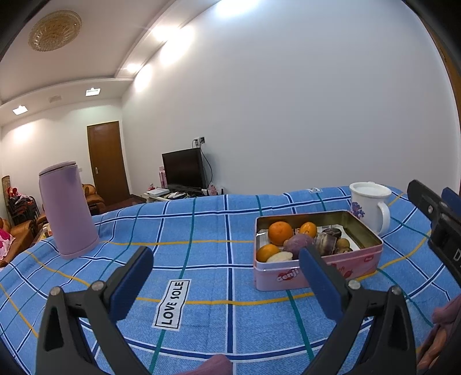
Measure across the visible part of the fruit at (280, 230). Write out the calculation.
True size ≈ 4.7 cm
Opposite edges: (269, 241), (289, 223)
Apparent size = sqrt((289 - 269)^2 + (241 - 223)^2) = 27 px
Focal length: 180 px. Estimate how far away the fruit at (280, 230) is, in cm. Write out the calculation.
Distance = focal length * true size / apparent size = 180 * 4.7 / 27 = 31.3 cm
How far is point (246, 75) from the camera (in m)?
1.294
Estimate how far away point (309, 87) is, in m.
0.994
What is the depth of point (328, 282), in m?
0.068
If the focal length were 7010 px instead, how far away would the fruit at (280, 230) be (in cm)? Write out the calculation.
Distance = focal length * true size / apparent size = 7010 * 4.7 / 27 = 1220.3 cm
